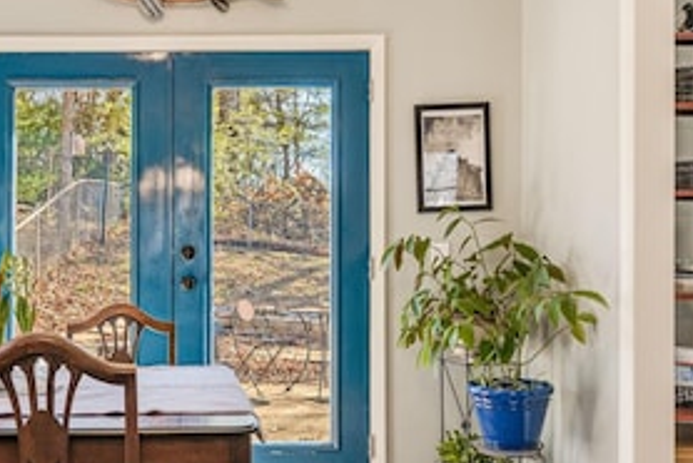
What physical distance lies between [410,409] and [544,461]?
62 centimetres

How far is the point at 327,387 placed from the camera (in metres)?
4.32

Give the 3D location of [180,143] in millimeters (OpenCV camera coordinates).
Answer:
(-766, -409, 4247)

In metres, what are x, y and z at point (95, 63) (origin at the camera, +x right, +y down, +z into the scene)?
(-1.15, -0.78, 4.18)

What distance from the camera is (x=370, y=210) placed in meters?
4.38

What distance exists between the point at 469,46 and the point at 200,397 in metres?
2.64

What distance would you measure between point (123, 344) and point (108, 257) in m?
0.92

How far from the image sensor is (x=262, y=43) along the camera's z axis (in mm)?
4308

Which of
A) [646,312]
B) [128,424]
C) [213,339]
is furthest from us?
[213,339]

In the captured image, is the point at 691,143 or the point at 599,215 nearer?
the point at 599,215

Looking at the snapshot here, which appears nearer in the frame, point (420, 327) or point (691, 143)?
point (420, 327)

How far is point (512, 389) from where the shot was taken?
3664 mm

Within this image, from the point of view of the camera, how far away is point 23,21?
414 centimetres

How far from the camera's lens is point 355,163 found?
440cm

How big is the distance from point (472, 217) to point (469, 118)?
0.46 metres

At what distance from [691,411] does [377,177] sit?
5.23 feet

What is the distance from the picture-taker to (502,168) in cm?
449

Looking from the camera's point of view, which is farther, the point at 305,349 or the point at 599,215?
the point at 305,349

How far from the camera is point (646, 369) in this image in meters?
3.35

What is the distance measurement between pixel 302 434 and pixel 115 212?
53.0 inches

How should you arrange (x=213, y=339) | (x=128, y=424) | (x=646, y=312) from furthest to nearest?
(x=213, y=339) → (x=646, y=312) → (x=128, y=424)

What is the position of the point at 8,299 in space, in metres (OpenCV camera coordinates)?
(-0.94, 0.19, 2.48)

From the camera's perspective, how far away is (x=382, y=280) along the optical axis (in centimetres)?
435
